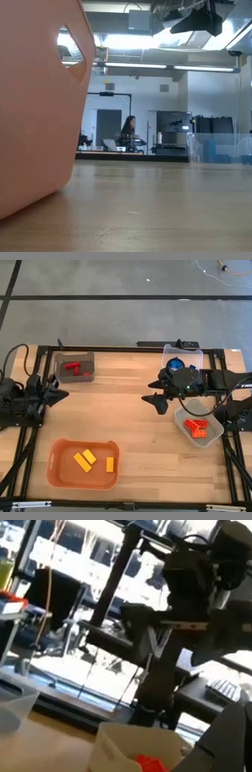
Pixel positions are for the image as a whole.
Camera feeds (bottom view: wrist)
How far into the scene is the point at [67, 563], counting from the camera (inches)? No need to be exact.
146 inches.
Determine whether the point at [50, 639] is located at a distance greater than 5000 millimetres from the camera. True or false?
False.
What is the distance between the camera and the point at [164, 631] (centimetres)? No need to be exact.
47 centimetres.
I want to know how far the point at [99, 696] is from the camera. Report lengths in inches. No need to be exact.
143 inches.
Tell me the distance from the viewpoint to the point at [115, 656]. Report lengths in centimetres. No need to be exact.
133 centimetres.
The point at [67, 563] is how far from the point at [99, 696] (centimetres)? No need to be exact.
138 centimetres.
